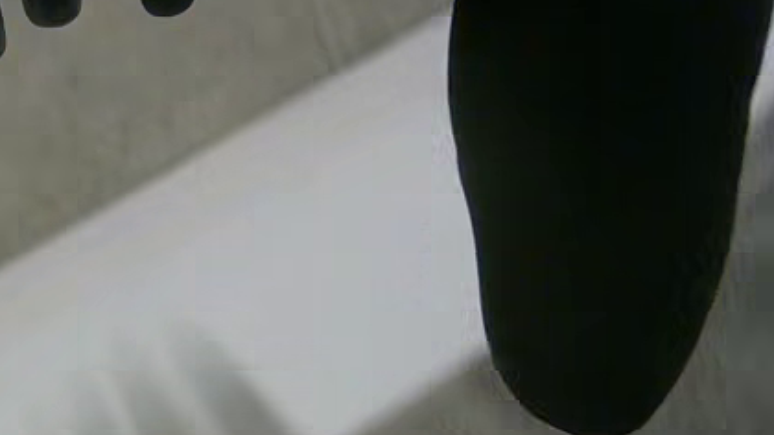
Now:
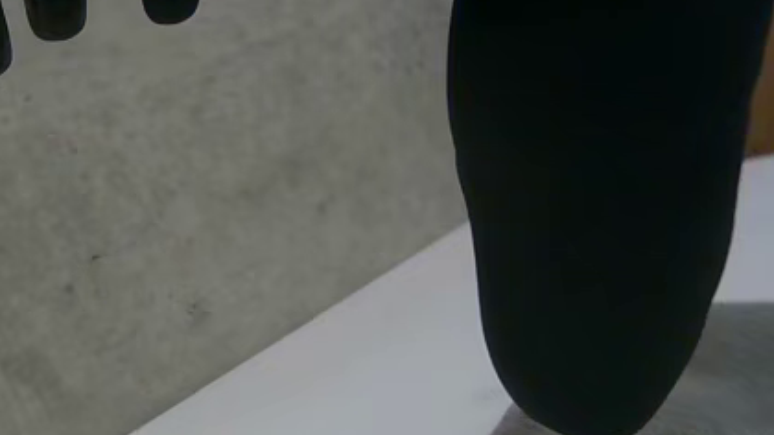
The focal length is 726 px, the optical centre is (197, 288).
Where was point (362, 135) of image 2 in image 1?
out of view
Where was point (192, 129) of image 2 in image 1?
out of view
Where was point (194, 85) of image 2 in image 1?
out of view
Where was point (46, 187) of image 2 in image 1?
out of view
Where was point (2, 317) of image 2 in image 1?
out of view
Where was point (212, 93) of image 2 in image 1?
out of view
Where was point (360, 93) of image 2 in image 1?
out of view
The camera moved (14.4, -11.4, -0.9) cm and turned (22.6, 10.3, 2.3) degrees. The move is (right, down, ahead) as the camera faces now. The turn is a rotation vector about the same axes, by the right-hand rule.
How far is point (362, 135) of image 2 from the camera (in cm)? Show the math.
Match in image 1: out of view, so can't triangulate
Estimated depth ~ 86.8 cm
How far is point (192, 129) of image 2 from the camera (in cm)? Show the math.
Match in image 1: out of view, so can't triangulate
Estimated depth ~ 76.0 cm
